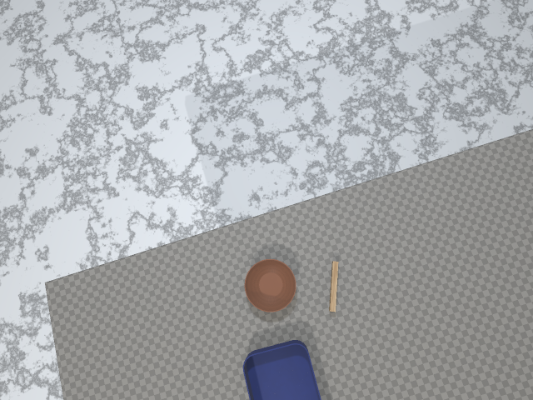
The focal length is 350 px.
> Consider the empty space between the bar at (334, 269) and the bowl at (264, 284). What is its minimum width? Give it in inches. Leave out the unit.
2.3
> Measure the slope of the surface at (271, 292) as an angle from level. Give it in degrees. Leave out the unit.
3
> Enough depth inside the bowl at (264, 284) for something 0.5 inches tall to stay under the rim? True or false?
True
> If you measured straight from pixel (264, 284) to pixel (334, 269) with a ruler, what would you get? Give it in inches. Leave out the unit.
4.7
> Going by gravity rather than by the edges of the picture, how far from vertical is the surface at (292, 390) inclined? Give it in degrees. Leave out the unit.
90
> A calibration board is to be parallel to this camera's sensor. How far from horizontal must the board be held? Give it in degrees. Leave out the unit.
12
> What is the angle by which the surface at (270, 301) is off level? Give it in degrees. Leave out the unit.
39
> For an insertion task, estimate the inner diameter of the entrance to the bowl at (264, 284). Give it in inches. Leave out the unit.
3.2
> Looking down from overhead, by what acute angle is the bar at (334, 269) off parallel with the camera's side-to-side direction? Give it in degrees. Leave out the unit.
84
